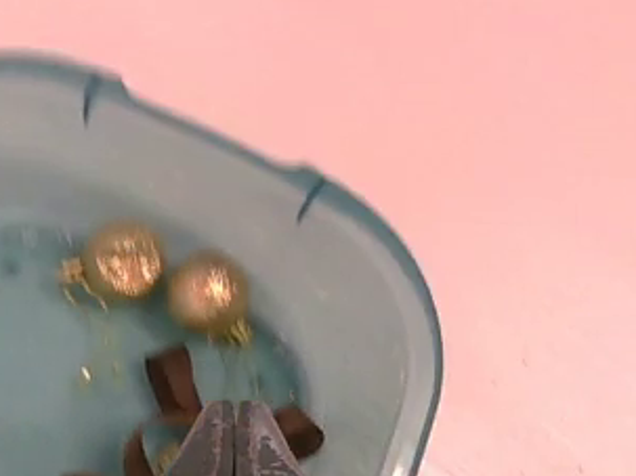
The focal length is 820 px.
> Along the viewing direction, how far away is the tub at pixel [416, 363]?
~31.6 cm.
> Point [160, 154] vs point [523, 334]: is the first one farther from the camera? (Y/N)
N.
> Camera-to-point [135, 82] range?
~43.5 cm.
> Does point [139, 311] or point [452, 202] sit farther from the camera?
Point [452, 202].
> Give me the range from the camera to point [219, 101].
~44.2 cm.
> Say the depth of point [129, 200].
~36.9 cm.
